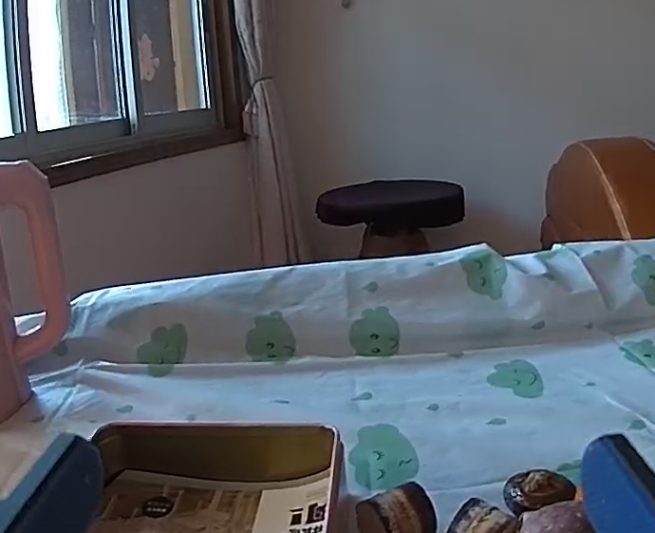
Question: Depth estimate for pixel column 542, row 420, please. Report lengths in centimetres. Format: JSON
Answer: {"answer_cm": 36.9}

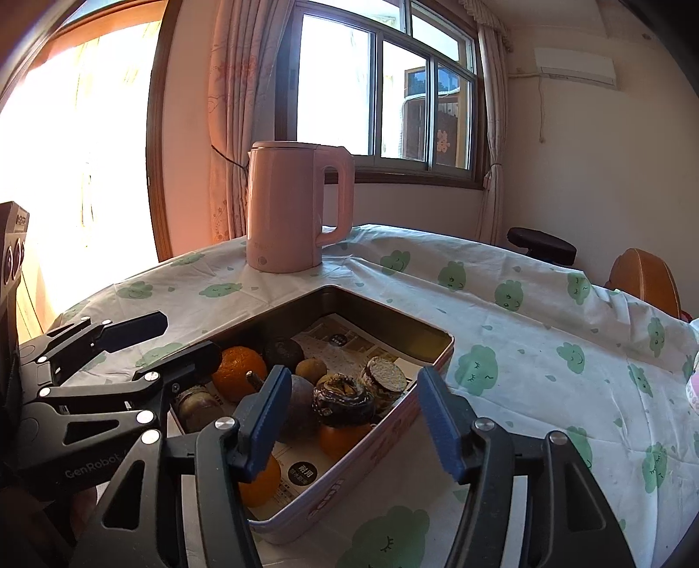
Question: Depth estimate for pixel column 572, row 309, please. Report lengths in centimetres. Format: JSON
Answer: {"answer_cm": 28.6}

